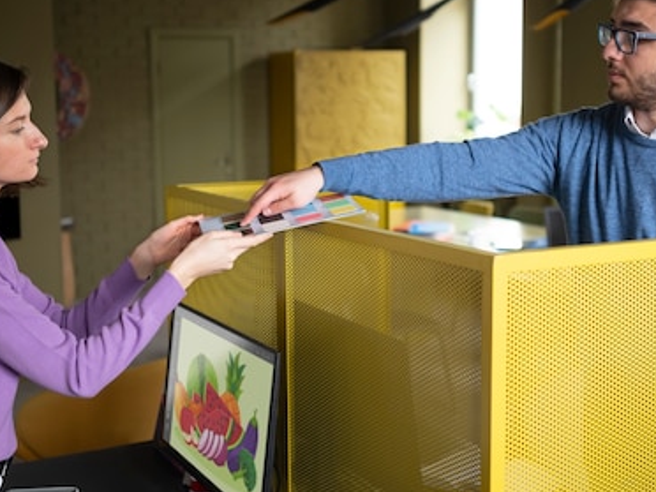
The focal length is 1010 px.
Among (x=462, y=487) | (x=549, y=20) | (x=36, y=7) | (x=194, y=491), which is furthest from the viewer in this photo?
(x=36, y=7)

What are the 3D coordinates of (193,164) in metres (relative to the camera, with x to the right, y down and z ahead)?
(-1.09, -0.66, 8.17)

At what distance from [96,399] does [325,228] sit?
1.67m

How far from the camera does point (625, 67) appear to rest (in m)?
1.76

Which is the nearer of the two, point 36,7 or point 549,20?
point 549,20

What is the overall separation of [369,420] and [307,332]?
0.23 metres

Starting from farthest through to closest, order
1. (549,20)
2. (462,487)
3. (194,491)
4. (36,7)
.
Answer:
1. (36,7)
2. (549,20)
3. (194,491)
4. (462,487)

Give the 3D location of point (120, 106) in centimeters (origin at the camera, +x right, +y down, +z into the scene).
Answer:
(-161, -108, 782)

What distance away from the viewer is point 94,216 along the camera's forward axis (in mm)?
7832

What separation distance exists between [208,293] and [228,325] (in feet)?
0.87

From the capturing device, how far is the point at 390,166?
1.79 meters

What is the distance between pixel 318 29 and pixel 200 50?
3.48 ft

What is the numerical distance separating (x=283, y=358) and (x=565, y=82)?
537 cm

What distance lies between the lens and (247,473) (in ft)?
5.79

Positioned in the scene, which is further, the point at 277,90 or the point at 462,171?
the point at 277,90

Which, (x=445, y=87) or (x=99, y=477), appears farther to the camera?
(x=445, y=87)

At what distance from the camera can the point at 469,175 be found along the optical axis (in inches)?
73.7

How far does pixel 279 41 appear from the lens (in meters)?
8.33

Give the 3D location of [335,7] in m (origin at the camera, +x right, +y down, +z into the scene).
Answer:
(0.07, -2.02, 8.49)

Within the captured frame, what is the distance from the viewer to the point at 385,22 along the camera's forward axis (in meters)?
8.61

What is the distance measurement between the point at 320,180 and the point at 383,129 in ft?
21.1

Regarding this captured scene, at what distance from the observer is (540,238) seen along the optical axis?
4.86m

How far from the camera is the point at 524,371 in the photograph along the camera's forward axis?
4.24 feet
